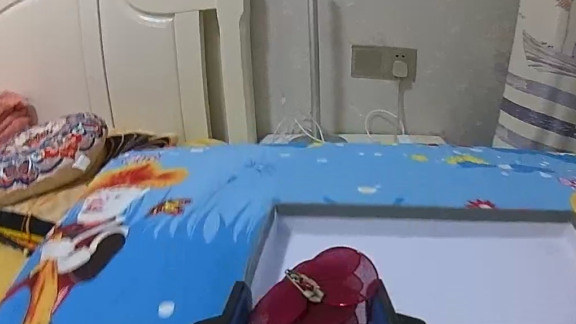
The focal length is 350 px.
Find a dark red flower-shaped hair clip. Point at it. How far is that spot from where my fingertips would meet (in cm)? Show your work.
Where the fingertips would meet: pixel (308, 296), depth: about 13.1 cm
Dark red flower-shaped hair clip: pixel (317, 306), depth: about 10.3 cm
Ahead = object depth - fingertip depth = 10.3 - 13.1 = -2.8 cm
Right of the fingertips: about 0.3 cm
Down from the fingertips: about -0.4 cm
Straight-line distance = sqrt(ahead^2 + right^2 + down^2) = sqrt((-2.8)^2 + 0.3^2 + (-0.4)^2) = 2.8 cm
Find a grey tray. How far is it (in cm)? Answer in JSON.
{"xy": [424, 211], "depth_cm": 28.3}
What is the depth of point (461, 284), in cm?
24.2
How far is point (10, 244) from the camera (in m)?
0.534
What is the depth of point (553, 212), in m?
0.271
